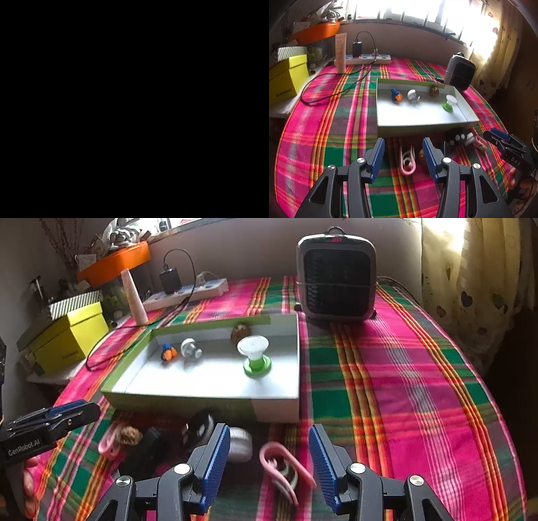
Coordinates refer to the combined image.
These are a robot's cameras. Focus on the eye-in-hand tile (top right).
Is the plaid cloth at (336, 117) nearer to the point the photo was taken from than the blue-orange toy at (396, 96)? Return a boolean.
true

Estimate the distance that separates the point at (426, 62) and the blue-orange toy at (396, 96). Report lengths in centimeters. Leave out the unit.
50.1

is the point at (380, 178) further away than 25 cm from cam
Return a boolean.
false

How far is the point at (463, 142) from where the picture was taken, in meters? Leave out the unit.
0.173

